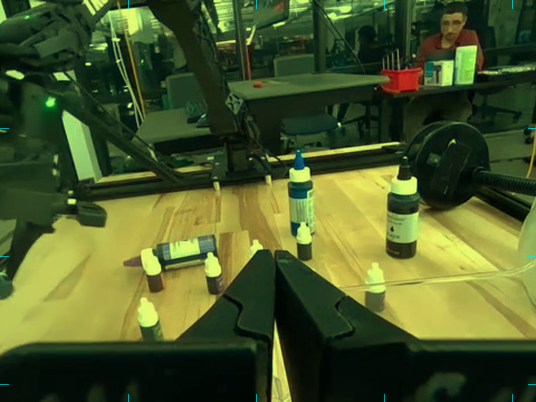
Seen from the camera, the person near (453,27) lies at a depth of 254 centimeters.
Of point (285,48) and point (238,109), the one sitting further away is point (285,48).
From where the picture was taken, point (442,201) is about 54 centimeters away.
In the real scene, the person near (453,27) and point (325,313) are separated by 301 centimeters, point to point.
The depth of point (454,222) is 52 centimeters.
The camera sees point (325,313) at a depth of 7 centimeters.
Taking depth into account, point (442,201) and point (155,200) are 51 centimeters apart.
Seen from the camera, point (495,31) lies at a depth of 340 centimeters.
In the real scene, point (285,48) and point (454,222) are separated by 298 centimeters, point to point.
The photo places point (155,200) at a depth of 72 centimeters.
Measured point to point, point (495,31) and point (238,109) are 367 centimeters apart.
